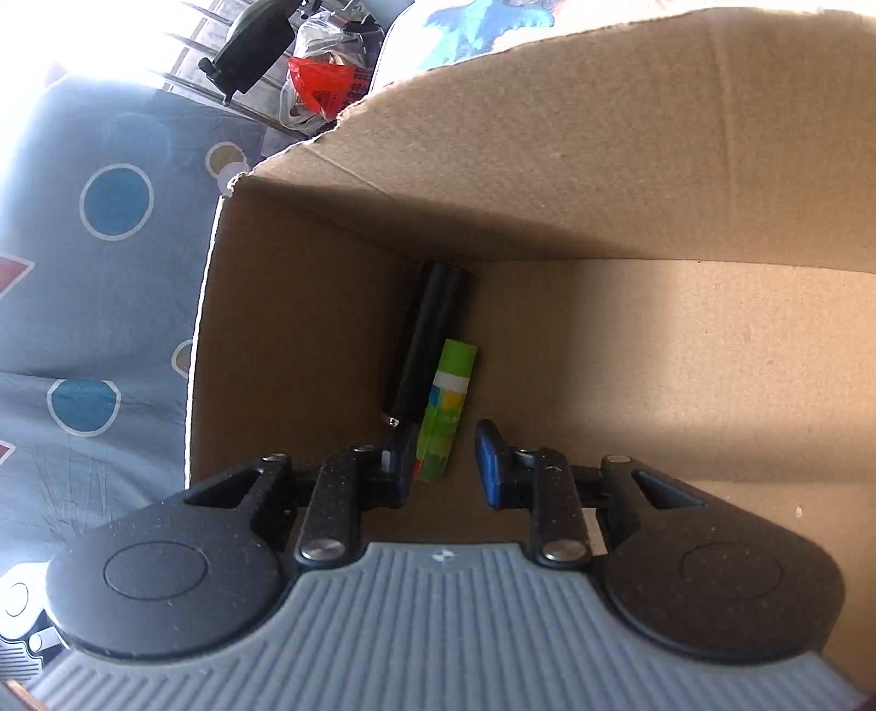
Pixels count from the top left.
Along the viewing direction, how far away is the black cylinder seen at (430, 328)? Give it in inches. roughly 7.5 in
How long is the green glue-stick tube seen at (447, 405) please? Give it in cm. roughly 6.8 cm
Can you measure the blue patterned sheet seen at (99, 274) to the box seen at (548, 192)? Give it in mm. roughly 1177 mm
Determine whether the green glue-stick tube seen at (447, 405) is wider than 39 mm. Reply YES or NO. NO
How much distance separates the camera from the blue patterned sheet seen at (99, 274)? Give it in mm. roughly 798 mm
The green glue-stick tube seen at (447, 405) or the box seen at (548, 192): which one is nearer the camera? the box
